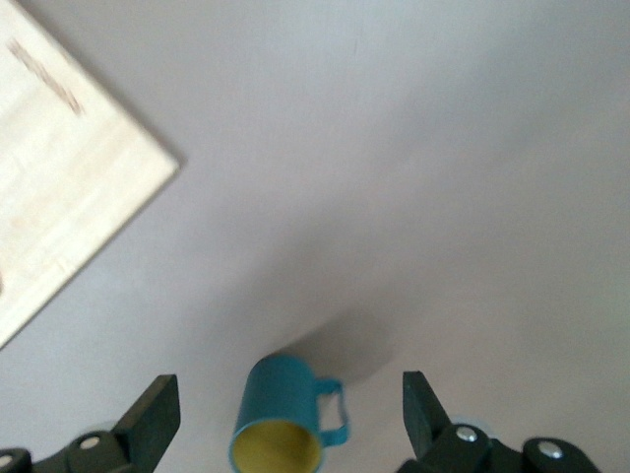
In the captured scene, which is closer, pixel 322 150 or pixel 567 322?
pixel 322 150

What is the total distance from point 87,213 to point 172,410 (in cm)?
24.4

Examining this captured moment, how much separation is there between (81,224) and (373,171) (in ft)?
0.853

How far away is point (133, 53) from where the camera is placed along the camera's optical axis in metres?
0.312

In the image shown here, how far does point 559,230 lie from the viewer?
0.371 m

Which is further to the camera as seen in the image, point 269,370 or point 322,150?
point 269,370

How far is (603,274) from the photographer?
38.7 cm

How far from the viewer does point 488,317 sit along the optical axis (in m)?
0.396

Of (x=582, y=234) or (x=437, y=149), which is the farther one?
(x=582, y=234)

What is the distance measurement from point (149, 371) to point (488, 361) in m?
0.360

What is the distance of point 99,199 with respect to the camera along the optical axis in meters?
0.321

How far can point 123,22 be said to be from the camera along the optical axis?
0.305 metres

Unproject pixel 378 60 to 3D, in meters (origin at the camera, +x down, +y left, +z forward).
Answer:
(-0.150, -0.052, 0.321)

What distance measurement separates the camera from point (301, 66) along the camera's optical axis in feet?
1.050

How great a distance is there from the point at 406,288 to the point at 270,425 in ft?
0.596

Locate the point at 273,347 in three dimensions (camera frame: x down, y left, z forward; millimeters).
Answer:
(113, 46, 394)

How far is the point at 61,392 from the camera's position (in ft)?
1.272
